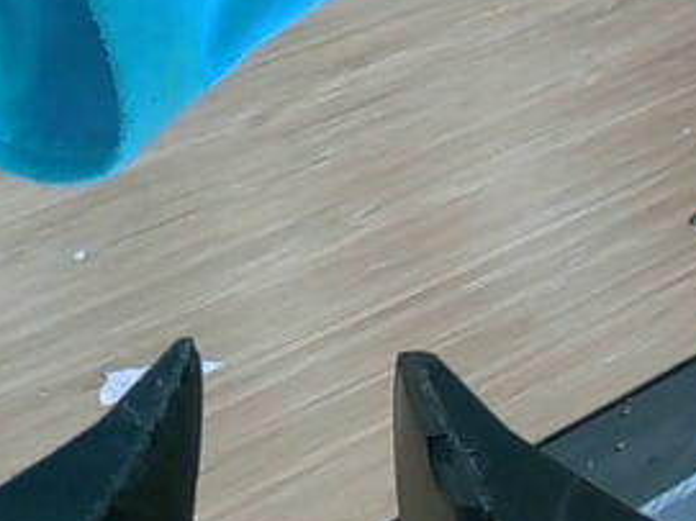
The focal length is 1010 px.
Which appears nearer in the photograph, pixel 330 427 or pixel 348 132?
pixel 348 132

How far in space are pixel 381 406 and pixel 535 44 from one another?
0.445ft

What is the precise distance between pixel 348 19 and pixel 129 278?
0.08 meters

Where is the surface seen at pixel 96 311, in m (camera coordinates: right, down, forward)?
(-0.062, 0.013, 0.247)

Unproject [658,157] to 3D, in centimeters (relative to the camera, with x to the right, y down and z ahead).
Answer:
(10.4, -3.5, 33.9)

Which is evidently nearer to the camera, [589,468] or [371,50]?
[371,50]

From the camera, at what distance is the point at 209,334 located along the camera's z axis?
27.4 cm

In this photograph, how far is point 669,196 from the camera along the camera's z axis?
359 millimetres

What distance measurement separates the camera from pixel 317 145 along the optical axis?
25.1cm

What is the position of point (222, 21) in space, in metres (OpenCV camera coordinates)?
(-0.024, -0.046, 0.193)

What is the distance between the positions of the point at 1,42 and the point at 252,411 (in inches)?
6.18

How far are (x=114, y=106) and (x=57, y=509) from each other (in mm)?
117

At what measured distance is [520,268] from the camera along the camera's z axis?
1.106 ft

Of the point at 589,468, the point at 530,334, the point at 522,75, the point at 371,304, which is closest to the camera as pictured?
the point at 522,75

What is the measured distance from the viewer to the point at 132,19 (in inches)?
6.51

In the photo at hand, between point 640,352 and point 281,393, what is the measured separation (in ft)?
0.61

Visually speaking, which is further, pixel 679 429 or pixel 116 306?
pixel 679 429

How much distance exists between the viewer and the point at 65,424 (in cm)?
26.7

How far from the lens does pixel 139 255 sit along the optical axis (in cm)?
24.3

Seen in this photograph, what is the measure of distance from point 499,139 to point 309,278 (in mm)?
67

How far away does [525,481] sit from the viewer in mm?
93

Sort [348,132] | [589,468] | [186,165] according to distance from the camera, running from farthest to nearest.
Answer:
[589,468], [348,132], [186,165]

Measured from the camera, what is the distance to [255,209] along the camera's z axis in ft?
0.83
